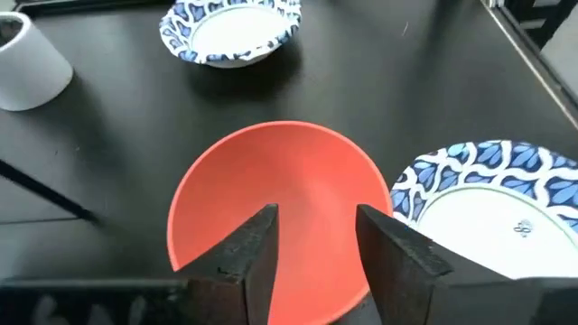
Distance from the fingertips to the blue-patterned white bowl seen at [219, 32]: 15.2 inches.
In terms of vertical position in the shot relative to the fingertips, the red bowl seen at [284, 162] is further up.
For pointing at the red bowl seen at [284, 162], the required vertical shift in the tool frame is down.
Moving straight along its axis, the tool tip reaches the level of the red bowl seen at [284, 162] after 5.7 inches.
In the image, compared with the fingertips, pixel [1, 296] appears lower.
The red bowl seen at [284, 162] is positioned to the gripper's left.
